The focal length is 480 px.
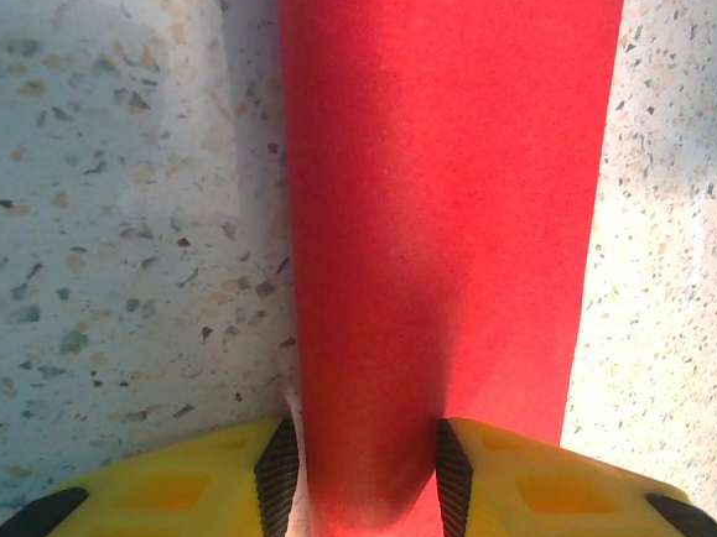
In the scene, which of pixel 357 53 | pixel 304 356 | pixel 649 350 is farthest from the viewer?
pixel 649 350

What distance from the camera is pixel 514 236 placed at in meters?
0.099

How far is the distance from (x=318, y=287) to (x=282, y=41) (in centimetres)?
3.5

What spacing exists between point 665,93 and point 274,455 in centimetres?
13.1

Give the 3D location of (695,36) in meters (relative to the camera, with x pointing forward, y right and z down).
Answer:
(0.125, 0.089, -0.061)

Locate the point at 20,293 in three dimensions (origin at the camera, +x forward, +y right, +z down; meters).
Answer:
(0.063, -0.045, 0.003)

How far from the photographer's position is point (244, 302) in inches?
3.17

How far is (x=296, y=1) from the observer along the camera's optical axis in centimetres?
5.9

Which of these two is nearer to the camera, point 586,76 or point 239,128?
point 239,128

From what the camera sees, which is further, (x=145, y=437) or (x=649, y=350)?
(x=649, y=350)

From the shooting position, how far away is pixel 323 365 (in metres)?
0.078

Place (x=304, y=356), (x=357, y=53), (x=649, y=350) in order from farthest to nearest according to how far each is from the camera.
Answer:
(x=649, y=350)
(x=304, y=356)
(x=357, y=53)

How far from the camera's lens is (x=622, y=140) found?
0.399 ft

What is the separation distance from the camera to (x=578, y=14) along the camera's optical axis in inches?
3.74

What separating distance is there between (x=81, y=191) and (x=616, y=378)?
15.9 centimetres

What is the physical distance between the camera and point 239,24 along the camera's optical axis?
68 millimetres

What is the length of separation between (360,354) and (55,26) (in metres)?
0.059

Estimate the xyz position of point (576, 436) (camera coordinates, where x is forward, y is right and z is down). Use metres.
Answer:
(0.153, 0.069, 0.053)

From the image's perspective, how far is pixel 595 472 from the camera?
0.066 meters

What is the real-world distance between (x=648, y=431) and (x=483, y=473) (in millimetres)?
153

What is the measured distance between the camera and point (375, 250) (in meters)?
0.069

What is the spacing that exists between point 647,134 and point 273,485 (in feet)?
0.409
